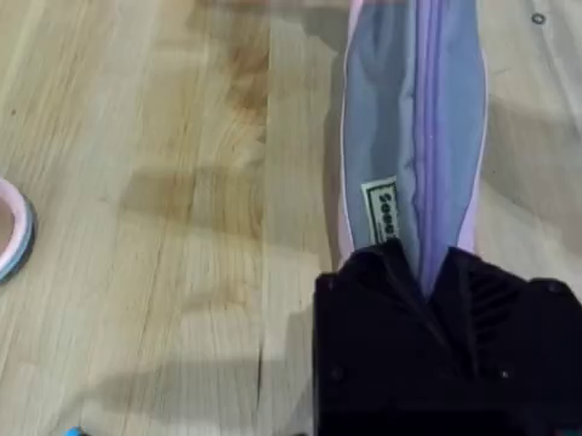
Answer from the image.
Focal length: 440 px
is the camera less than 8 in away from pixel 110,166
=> No
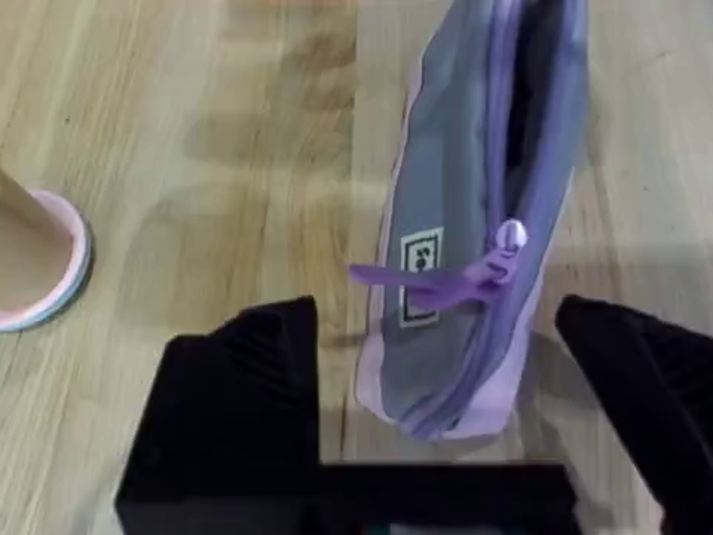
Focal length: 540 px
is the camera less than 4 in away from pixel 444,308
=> No
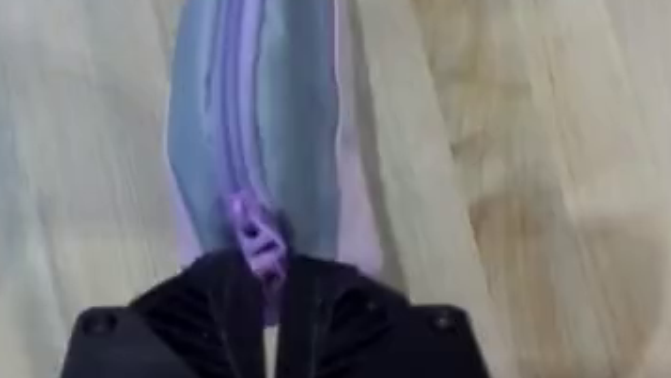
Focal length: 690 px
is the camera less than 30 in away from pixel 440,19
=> Yes
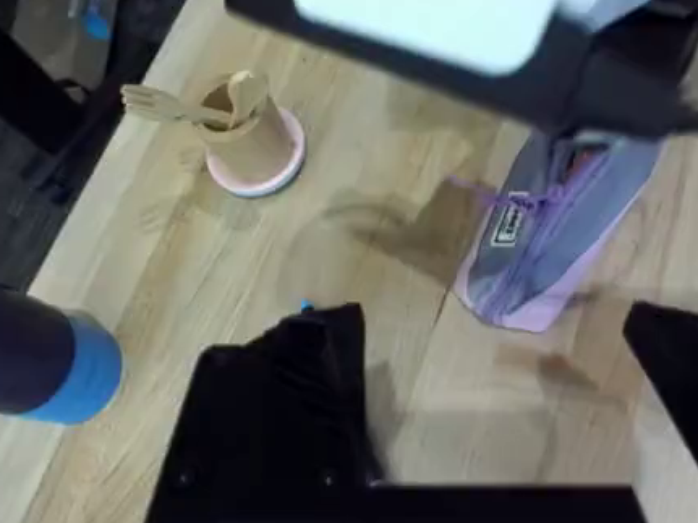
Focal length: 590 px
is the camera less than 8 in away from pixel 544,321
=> No
